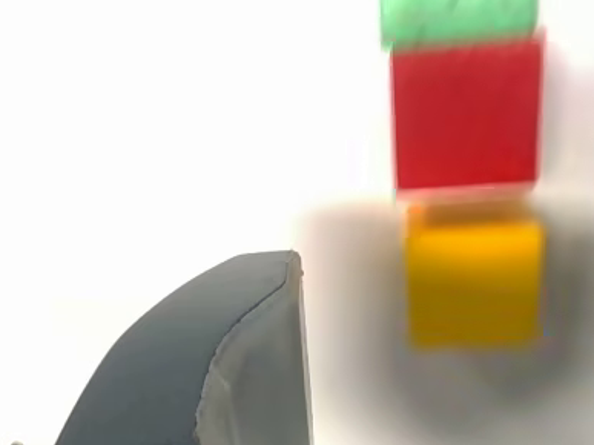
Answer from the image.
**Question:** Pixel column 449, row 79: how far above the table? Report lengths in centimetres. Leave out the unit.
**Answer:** 3.8

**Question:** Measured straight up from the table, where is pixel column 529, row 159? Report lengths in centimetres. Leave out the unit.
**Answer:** 3.8

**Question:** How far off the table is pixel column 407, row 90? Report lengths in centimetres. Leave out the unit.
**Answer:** 3.8

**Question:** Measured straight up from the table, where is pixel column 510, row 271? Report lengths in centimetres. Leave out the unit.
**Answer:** 3.5

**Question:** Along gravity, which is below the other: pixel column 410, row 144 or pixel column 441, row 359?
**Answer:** pixel column 441, row 359

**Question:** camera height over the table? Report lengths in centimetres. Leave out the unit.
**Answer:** 21.6

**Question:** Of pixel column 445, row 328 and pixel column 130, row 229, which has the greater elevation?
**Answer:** pixel column 445, row 328

